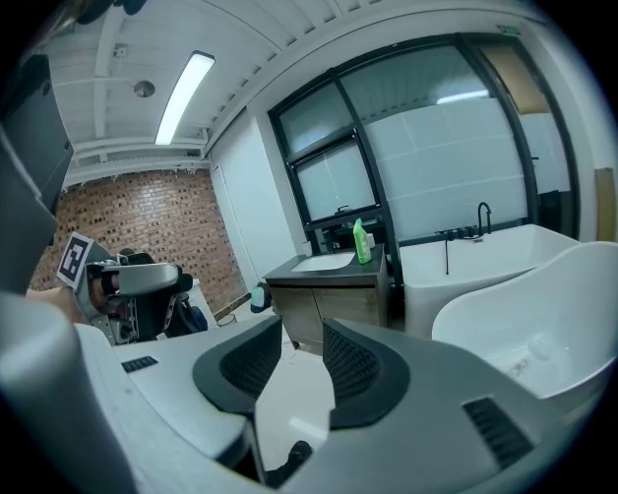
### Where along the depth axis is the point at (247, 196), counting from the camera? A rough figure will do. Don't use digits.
one hundred seventy-eight centimetres

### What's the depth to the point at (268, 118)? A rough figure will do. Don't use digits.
one hundred fifty-two centimetres

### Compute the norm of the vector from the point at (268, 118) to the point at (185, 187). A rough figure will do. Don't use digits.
one hundred fifty-seven centimetres

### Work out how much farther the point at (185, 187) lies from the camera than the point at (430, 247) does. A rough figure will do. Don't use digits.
sixty-five centimetres

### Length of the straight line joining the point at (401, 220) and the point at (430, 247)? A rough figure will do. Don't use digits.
thirty-eight centimetres

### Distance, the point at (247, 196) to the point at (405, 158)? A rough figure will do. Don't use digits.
one hundred eighty-three centimetres

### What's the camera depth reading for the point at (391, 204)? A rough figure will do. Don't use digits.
one hundred thirty-four centimetres

